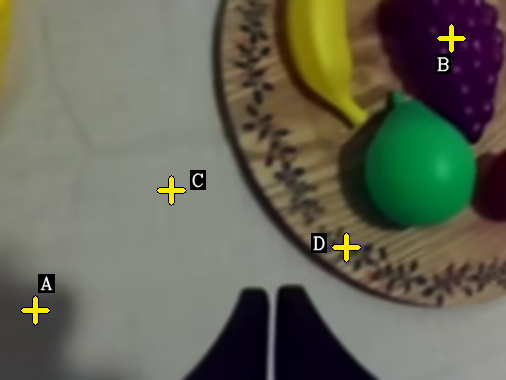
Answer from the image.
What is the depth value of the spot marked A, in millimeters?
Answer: roughly 316mm
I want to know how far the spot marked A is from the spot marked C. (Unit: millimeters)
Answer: roughly 112mm
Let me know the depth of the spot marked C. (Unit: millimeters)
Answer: roughly 345mm
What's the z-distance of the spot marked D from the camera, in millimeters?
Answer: roughly 358mm
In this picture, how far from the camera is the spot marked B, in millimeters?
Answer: roughly 360mm
